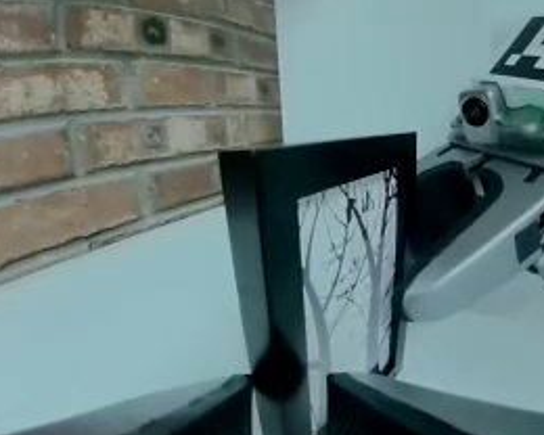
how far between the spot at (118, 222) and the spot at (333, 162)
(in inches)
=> 11.5
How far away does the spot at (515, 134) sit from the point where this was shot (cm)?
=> 14.3
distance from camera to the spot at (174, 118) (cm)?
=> 36.7
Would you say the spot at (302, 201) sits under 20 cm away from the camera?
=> Yes
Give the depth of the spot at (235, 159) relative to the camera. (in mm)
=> 86
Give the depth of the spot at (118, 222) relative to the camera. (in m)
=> 0.325
